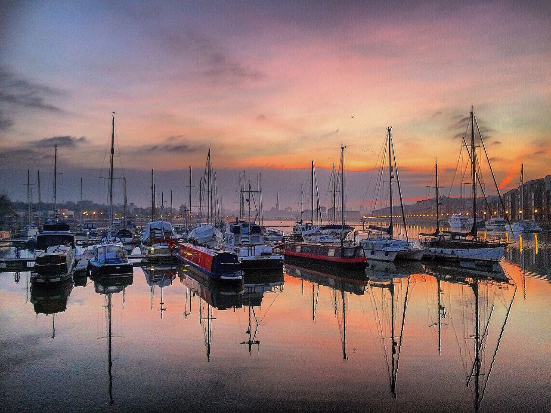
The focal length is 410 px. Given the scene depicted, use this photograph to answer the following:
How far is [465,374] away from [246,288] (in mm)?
20240

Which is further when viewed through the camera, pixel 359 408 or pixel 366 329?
pixel 366 329

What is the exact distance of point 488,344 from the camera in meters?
17.7

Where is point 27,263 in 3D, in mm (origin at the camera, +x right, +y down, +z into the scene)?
(-26946, 6204, 44906)

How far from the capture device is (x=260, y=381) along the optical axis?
1345 cm

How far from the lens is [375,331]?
19781mm

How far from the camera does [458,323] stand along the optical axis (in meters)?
21.1

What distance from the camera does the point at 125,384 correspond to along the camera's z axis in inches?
524

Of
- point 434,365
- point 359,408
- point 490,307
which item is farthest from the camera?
point 490,307

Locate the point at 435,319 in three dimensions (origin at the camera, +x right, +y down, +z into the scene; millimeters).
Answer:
(8526, 6031, 21953)

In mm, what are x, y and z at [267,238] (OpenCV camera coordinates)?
(-1574, 6096, 77438)

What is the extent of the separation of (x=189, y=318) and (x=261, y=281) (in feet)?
47.7

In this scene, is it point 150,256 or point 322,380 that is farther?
point 150,256

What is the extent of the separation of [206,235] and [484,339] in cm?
4436

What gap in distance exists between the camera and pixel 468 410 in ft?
37.9

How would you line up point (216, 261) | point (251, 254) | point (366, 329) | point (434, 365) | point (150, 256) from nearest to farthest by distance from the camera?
point (434, 365) → point (366, 329) → point (216, 261) → point (251, 254) → point (150, 256)

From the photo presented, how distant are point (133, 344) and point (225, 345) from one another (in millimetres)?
4029

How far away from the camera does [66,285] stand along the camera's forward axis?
107 ft

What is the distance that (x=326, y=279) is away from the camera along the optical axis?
37969mm

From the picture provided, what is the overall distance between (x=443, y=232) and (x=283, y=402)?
166ft

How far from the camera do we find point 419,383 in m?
13.4

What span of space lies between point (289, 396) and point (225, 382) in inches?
92.2

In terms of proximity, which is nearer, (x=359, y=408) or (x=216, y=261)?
(x=359, y=408)
